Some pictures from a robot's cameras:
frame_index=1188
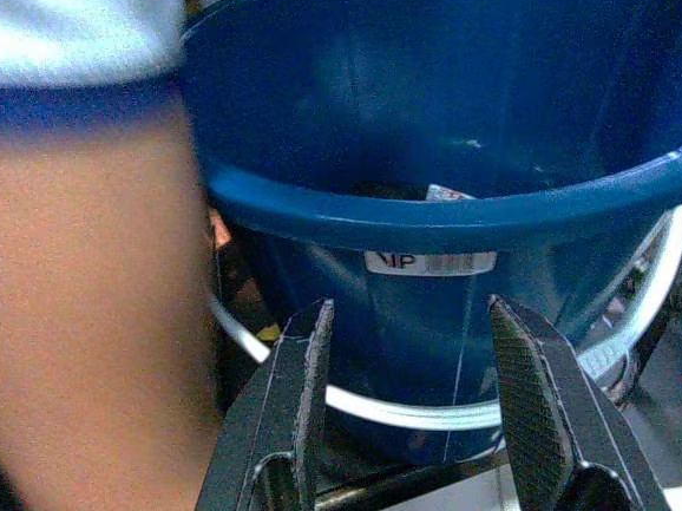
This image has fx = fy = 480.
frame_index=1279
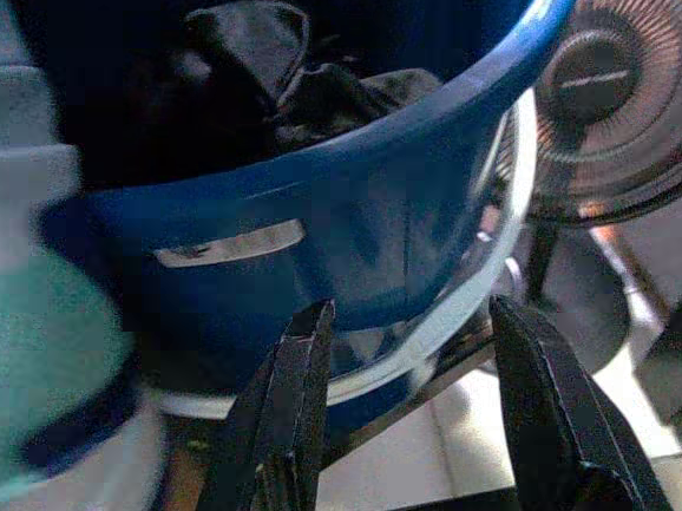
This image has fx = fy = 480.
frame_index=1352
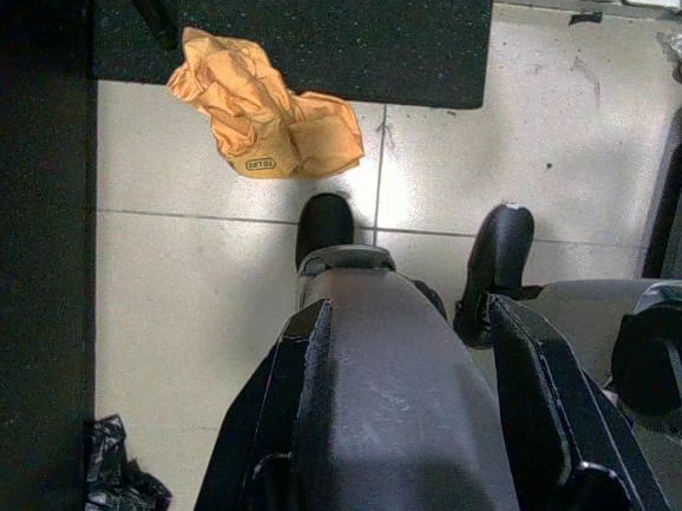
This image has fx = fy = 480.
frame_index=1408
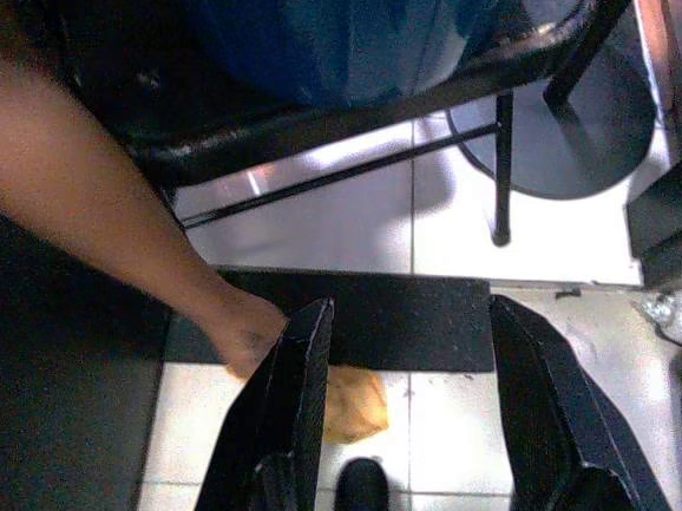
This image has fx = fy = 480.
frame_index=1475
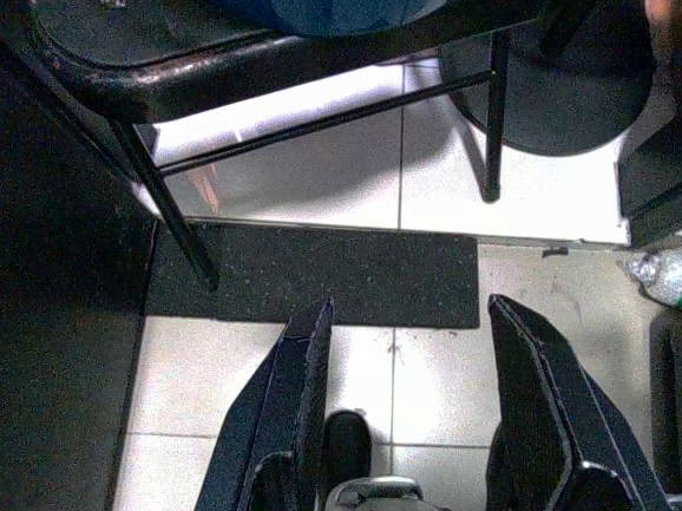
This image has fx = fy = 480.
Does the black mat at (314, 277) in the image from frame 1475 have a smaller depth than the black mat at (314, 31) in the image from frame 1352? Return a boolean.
false
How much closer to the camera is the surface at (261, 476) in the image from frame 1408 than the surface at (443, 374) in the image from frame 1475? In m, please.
0.588
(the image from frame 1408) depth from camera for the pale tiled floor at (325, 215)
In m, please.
0.711
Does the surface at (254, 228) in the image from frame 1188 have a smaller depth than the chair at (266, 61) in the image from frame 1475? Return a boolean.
true
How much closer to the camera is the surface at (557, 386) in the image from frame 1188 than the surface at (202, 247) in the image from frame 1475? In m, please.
0.527
